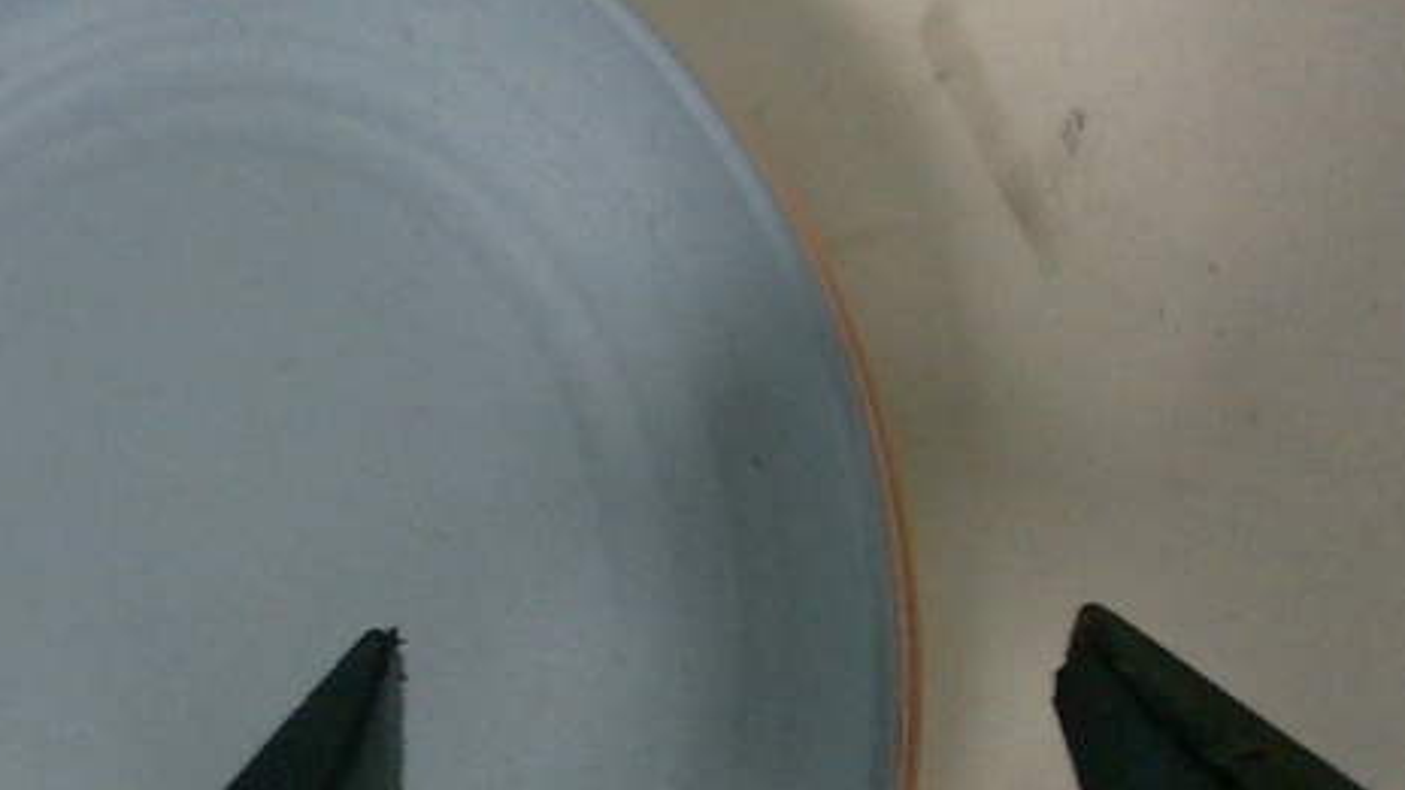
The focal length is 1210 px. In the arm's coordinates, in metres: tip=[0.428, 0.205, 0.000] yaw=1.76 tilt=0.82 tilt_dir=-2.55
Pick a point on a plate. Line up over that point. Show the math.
Plate: pixel (210, 267)
Where the gripper would land: (785, 643)
Error right in the picture: about -0.094 m
Error up in the picture: about 0.057 m
Picture right, in the arm's axes = (cos(yaw), sin(yaw)) = (cos(1.76), sin(1.76)) = (-0.188, 0.982)
Picture up, in the arm's axes = (-sin(yaw), cos(yaw)) = (-0.982, -0.188)
Move = error right * picture right + error up * picture up = -0.094 * (-0.188, 0.982) + 0.057 * (-0.982, -0.188) = (-0.038, -0.103) m
Target = tip + move = (0.428, 0.205) + (-0.038, -0.103) = (0.390, 0.102) m
Length of the move = sqrt((-0.038)^2 + (-0.103)^2) = 0.110 m
Lined up before the move (within 0.02 m)? 0.110 >= 0.02, so no
